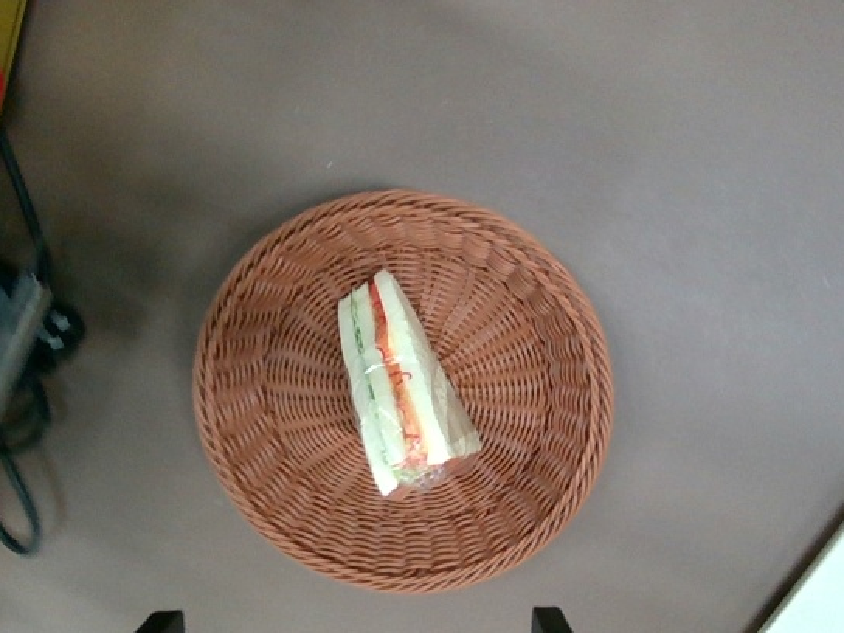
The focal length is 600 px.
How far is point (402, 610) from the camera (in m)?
0.526
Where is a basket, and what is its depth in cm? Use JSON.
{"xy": [287, 497], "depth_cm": 46.8}
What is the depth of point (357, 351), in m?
0.397
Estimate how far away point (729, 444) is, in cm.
47.2
